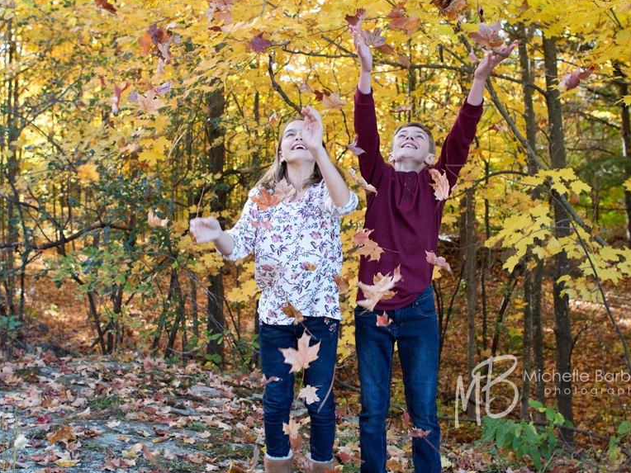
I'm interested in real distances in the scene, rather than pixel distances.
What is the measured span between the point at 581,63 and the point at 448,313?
4.51m

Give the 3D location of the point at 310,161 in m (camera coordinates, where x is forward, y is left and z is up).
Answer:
(2.61, 0.02, 0.32)

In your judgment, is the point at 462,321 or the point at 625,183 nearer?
the point at 625,183

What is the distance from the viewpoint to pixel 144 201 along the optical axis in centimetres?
587

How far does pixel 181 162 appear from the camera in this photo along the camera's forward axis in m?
6.69

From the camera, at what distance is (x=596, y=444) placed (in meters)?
7.34

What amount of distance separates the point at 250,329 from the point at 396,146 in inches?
300

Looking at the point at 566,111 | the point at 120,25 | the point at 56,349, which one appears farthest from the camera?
the point at 566,111

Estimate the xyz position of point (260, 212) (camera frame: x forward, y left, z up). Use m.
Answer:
(2.62, 0.23, 0.10)

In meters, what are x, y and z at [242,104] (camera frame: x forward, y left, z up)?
(7.38, 0.88, 1.60)

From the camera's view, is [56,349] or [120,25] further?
[56,349]

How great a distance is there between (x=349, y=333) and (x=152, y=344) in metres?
2.73

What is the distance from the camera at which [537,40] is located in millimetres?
5970

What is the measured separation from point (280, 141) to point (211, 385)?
10.5 feet

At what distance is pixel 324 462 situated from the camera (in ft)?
8.67

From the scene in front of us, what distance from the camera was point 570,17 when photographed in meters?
3.54

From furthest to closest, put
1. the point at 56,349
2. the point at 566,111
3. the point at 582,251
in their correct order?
1. the point at 566,111
2. the point at 56,349
3. the point at 582,251

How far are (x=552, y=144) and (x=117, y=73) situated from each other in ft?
13.1

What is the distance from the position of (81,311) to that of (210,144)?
24.7 feet

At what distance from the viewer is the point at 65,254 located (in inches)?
232

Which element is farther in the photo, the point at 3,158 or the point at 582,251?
the point at 3,158

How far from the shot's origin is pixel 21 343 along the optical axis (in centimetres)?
550

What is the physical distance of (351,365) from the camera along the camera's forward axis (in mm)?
9041
